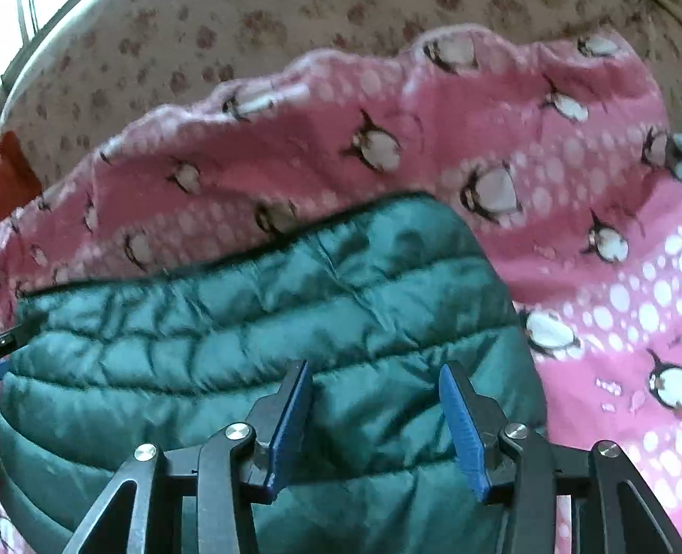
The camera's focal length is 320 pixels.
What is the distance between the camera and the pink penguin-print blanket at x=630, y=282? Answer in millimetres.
192 millimetres
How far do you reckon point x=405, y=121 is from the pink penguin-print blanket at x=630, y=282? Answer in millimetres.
237 millimetres
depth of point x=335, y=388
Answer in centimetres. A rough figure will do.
12 centimetres
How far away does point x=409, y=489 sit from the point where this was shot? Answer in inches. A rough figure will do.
4 inches
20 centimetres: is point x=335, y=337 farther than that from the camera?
no
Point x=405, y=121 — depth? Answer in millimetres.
241 millimetres
